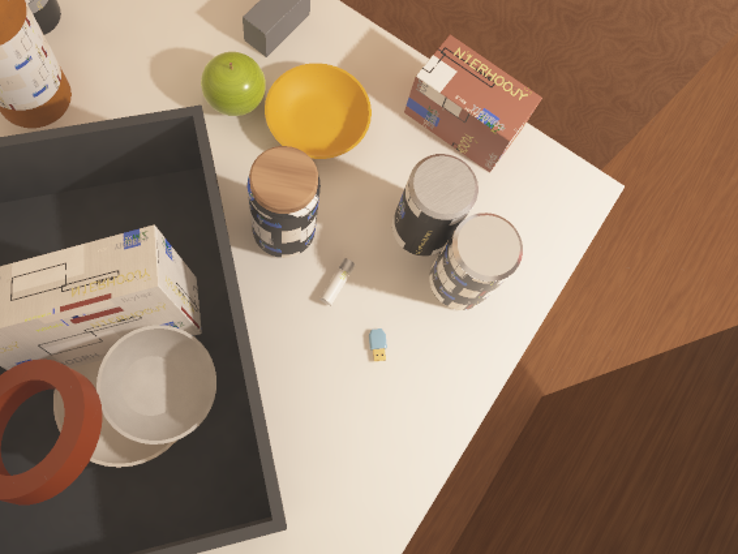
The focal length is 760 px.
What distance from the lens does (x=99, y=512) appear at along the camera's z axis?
70.5 centimetres

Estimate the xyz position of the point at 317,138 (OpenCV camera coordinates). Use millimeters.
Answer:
(-56, -151, 827)

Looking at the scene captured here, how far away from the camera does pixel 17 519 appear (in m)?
0.70

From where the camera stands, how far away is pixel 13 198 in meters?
0.77

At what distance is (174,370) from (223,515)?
147mm

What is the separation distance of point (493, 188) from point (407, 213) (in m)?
0.15

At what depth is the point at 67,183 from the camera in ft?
2.51

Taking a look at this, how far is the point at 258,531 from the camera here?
23.82 inches

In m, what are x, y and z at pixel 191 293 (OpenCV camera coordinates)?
(-0.160, 0.015, 0.685)

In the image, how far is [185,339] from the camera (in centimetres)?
67.1

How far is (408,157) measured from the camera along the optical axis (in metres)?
0.84

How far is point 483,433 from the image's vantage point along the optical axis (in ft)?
5.59

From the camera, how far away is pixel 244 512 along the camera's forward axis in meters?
0.72

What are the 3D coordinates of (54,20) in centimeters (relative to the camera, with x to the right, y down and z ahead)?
(-34.4, -28.1, 82.4)
